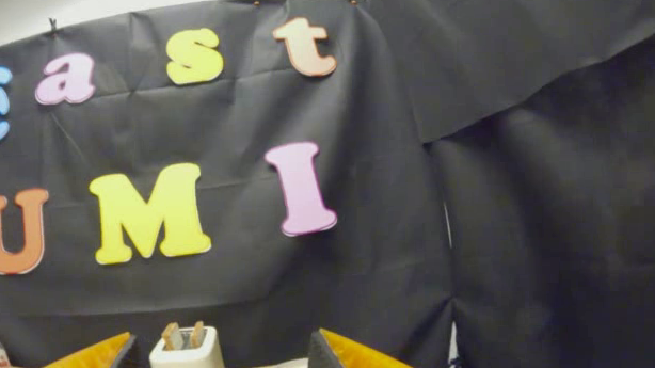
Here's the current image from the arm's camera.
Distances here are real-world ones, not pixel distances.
Pixel (0, 271) and pixel (161, 0) are 141.5 cm apart.
Seen from the camera, pixel (185, 170) lies at a depth of 100.2 cm.
The z-distance from the camera to pixel (425, 249) is 106.5 cm.
The segment joining pixel (435, 162) and pixel (425, 249) has a length of 32.0 cm.
From the lens, pixel (344, 133) is about 111.9 cm away.
The camera's distance to pixel (161, 0) comes out to 120.1 cm.
Depth comparison of pixel (435, 162) and pixel (122, 236): the farther is pixel (435, 162).
The distance of pixel (185, 170) from pixel (344, 133) is about 53.0 cm.
